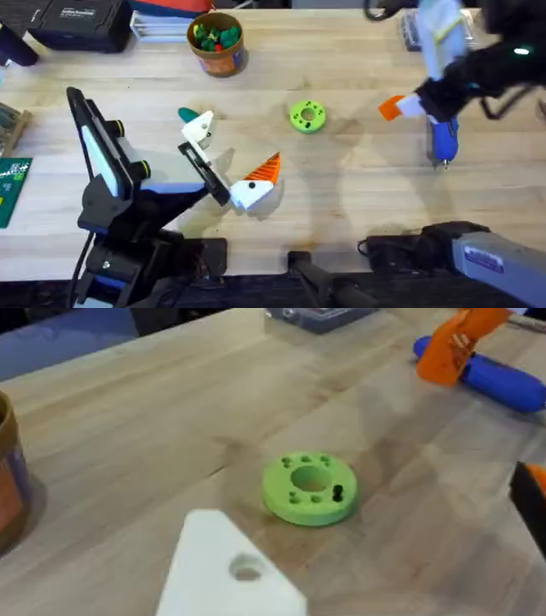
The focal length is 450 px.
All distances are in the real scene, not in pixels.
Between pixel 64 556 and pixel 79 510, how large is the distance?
5.2cm

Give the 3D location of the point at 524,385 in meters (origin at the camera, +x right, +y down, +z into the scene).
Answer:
(0.315, -0.096, 0.542)

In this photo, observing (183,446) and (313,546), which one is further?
(183,446)

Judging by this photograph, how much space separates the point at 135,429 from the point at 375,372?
0.34 metres

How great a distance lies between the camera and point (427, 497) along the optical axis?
1.414ft

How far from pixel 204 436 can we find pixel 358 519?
0.20 meters

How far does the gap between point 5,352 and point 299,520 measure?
1368 mm

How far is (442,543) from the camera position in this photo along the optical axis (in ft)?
1.26

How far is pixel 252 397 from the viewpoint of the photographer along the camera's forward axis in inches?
22.51

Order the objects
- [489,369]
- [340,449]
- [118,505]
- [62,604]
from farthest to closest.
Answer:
[489,369] → [340,449] → [118,505] → [62,604]

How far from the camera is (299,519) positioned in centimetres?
39.3

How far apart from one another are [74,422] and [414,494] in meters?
0.37

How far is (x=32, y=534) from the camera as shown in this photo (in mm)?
383

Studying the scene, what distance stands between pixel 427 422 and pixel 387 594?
10.53 inches

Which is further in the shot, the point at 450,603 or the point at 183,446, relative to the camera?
the point at 183,446

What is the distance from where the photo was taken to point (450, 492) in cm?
43.7

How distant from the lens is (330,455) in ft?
1.46

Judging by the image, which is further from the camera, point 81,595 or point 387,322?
point 387,322

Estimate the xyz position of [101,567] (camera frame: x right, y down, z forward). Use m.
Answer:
(-0.131, 0.081, 0.358)

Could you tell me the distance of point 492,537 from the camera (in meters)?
0.39

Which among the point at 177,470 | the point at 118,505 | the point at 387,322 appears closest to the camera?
the point at 118,505

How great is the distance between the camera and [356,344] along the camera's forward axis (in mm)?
716

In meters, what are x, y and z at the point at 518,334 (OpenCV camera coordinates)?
(0.443, -0.230, 0.783)
